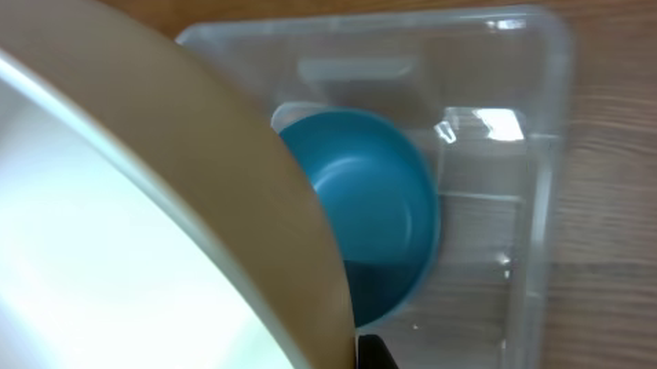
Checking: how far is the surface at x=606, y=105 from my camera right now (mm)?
338 mm.
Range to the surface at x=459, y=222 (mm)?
368 mm.
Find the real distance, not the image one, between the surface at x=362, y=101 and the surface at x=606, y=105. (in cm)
19.1 cm.
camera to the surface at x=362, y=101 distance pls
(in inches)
14.8 in.
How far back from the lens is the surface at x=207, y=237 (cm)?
5.6 cm.
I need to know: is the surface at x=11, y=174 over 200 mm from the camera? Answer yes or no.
No.
